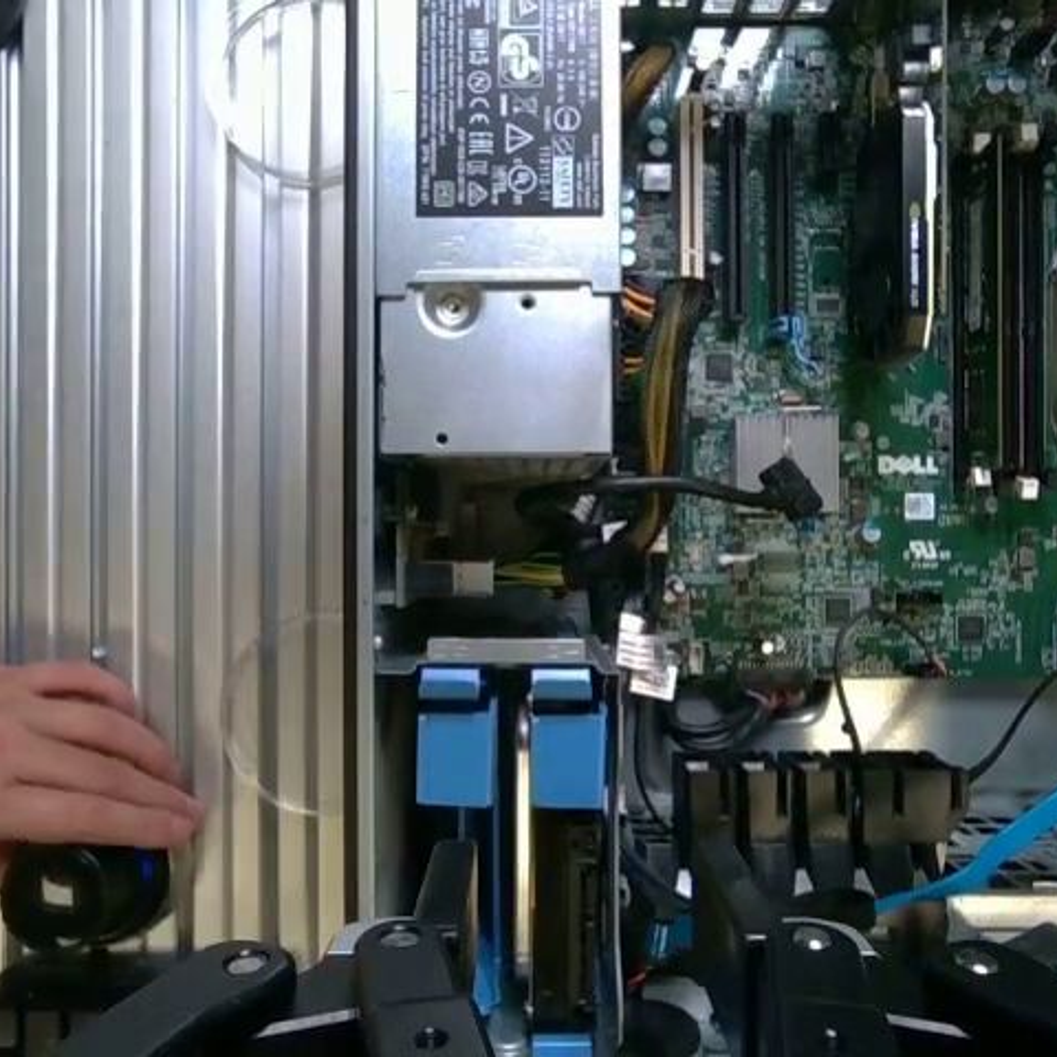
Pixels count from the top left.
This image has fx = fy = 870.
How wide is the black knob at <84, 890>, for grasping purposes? about 4.3 cm
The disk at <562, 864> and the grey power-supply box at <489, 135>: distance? about 20.5 cm
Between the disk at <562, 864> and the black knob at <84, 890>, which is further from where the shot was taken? the black knob
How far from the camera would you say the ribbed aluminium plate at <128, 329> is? about 40.9 cm
